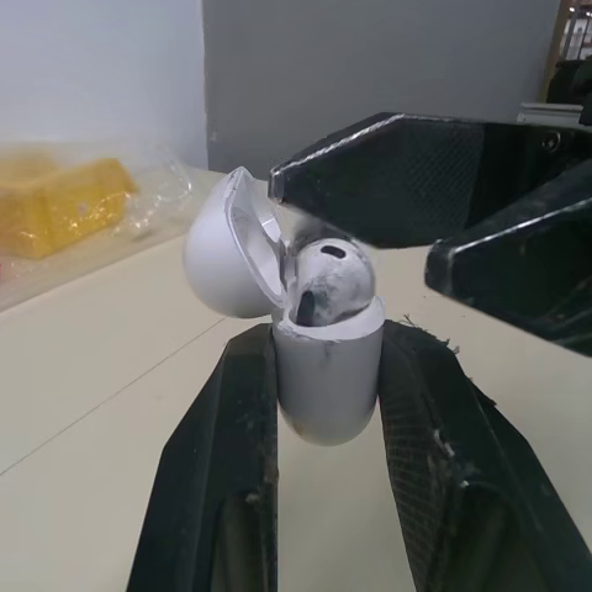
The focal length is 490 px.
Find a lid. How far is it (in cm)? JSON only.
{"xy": [233, 249], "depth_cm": 7.3}
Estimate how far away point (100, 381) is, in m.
0.318
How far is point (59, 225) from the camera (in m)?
0.468
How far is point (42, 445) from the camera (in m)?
0.265
